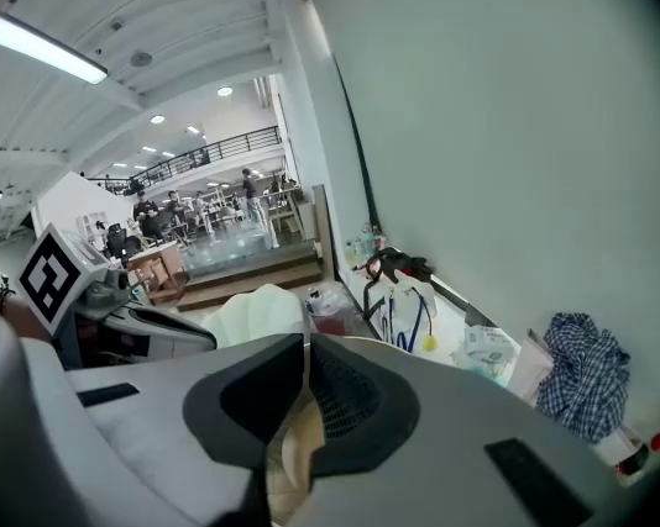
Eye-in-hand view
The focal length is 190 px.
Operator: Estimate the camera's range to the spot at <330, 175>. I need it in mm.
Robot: About 1221 millimetres.
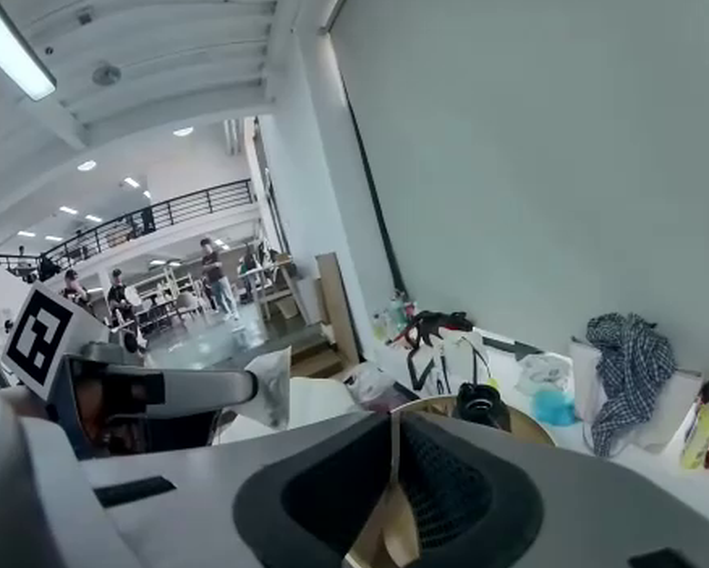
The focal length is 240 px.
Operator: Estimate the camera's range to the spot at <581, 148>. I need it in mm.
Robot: About 426 millimetres.
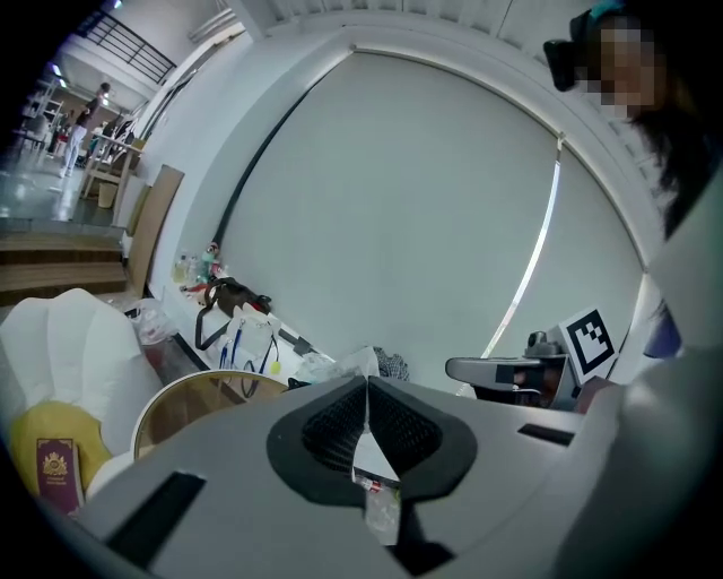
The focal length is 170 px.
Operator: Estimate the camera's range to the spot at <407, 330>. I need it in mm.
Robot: About 778 millimetres.
